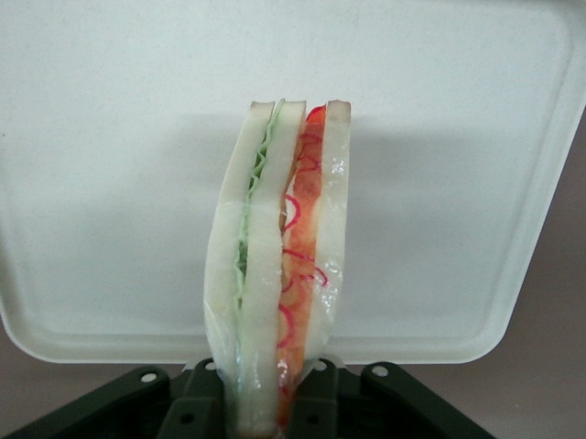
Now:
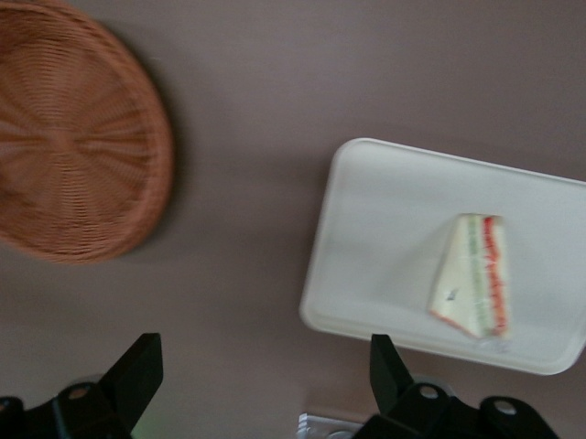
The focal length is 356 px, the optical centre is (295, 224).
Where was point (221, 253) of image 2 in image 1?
out of view
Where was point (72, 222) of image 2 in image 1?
out of view
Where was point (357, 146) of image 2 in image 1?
out of view
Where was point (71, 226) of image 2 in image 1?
out of view
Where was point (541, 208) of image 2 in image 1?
[395, 60]
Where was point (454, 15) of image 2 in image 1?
out of view
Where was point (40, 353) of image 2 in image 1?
out of view
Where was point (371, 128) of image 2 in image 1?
out of view
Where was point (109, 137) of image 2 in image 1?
out of view
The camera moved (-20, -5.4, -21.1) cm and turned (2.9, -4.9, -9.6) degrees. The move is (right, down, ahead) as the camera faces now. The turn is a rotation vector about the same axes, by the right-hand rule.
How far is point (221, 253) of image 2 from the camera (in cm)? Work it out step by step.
In image 1: out of view, so can't triangulate
Depth by eye ≈ 47.3 cm
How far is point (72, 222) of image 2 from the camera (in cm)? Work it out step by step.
In image 1: out of view, so can't triangulate
Depth by eye ≈ 46.0 cm
